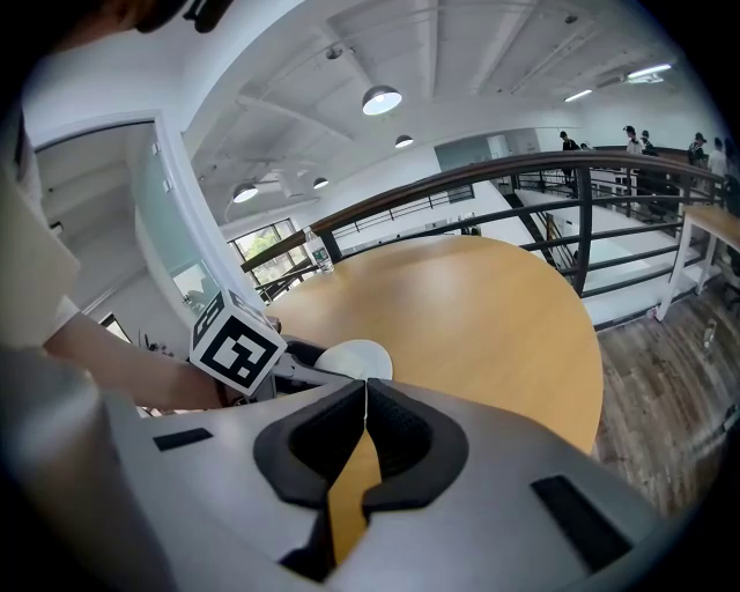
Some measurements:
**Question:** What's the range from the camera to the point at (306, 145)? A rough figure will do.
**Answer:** ~148 inches

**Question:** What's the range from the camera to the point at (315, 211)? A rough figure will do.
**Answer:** ~244 inches

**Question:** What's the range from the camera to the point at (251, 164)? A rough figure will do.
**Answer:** ~126 inches

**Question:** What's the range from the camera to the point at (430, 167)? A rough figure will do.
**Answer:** ~186 inches

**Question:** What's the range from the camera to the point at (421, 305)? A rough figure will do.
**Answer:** ~13 inches

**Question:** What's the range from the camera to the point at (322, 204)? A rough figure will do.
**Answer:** ~238 inches

